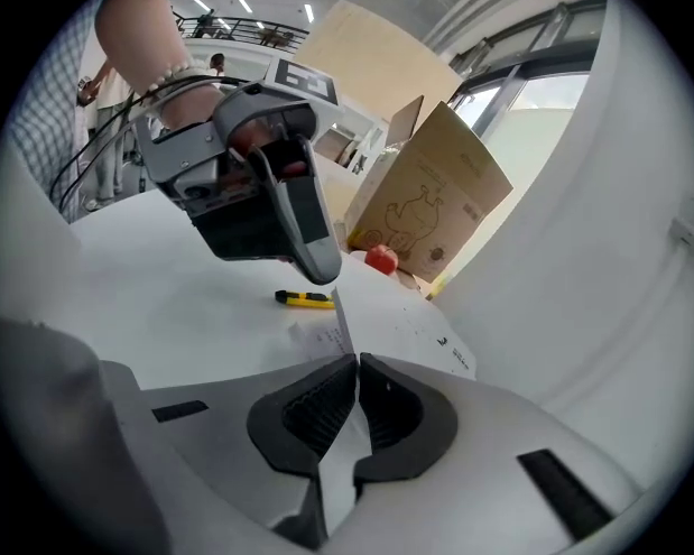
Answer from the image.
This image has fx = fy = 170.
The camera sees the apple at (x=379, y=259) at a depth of 0.369 m.
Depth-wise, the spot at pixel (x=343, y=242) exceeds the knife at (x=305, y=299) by 0.303 m.
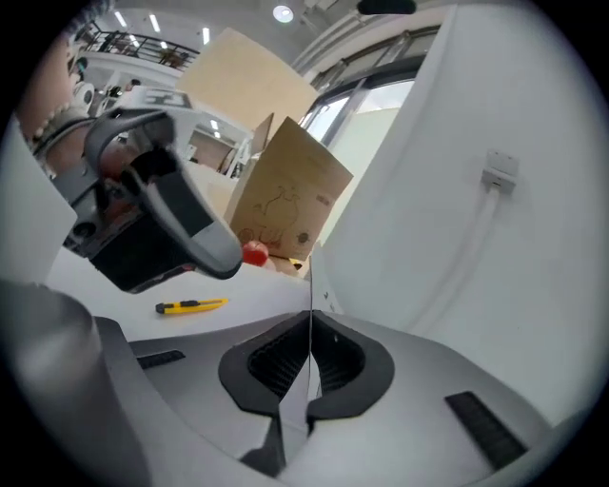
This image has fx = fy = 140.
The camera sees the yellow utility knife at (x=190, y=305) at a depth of 0.139 m.
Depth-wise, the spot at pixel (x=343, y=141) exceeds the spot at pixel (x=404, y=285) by 0.818 m.
